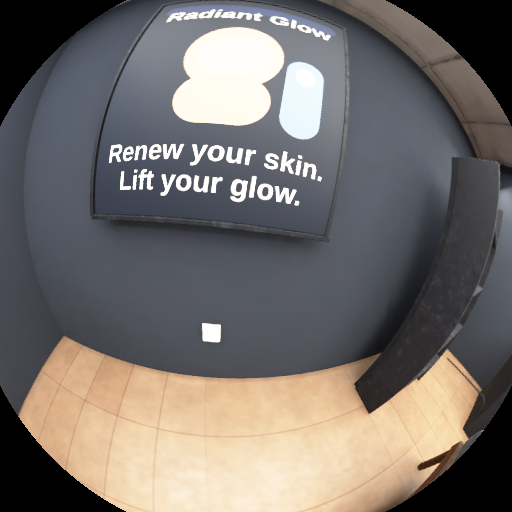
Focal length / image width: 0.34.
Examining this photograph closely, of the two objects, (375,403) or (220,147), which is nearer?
(220,147)

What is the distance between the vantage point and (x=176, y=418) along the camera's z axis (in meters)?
0.623

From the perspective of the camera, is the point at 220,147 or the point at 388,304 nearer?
the point at 220,147

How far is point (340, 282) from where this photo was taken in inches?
31.31

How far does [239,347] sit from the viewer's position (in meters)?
0.875

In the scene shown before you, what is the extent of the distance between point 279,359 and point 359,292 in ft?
2.123

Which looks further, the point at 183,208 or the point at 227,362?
the point at 227,362

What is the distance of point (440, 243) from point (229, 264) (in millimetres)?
1108

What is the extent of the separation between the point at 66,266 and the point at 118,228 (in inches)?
20.89

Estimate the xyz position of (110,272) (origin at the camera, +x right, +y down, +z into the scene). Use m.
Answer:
(-0.687, 0.078, 0.612)

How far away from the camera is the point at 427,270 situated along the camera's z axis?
936 millimetres

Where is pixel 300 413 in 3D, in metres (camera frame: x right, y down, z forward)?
(0.293, 1.038, 0.777)

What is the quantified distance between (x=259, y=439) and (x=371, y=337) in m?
1.122

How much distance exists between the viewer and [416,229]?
758 millimetres

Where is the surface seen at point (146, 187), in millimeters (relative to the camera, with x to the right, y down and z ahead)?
(-351, -219, 447)

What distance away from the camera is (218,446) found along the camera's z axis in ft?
1.694

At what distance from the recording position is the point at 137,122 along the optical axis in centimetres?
35.2

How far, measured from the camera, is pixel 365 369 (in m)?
1.108

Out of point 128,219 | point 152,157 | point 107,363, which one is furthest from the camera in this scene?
point 107,363

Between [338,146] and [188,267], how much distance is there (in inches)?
28.73

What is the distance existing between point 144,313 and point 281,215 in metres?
0.791

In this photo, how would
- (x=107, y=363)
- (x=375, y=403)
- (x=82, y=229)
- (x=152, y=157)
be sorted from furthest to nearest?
(x=107, y=363) → (x=375, y=403) → (x=82, y=229) → (x=152, y=157)

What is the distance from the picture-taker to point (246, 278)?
71.2cm
